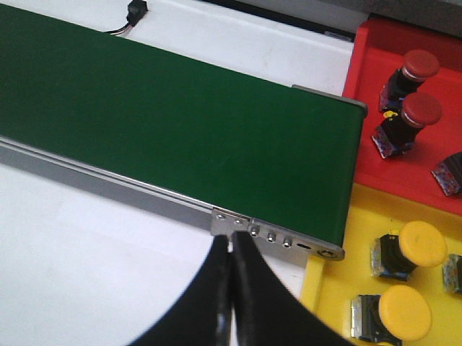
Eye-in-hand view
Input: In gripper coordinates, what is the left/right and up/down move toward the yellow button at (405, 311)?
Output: Right: 124 millimeters; down: 120 millimeters
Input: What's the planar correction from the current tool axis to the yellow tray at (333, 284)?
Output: Right: 95 millimeters; down: 155 millimeters
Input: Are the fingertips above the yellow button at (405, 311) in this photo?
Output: Yes
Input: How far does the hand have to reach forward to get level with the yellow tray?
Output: 181 millimeters
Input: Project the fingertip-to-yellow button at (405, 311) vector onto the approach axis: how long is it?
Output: 109 millimeters
